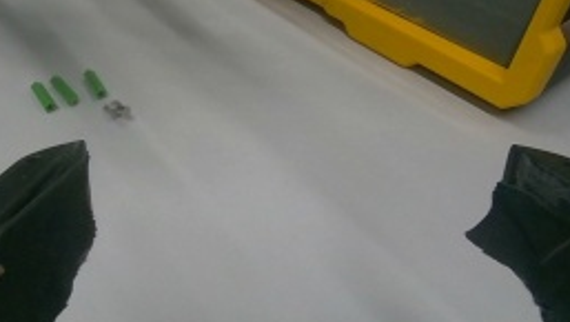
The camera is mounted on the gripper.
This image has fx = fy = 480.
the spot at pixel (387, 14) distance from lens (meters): 0.325
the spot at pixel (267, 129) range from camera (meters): 0.263
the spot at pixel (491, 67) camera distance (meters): 0.288
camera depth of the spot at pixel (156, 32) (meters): 0.328
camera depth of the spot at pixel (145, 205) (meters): 0.215
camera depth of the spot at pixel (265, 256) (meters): 0.203
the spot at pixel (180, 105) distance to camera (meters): 0.270
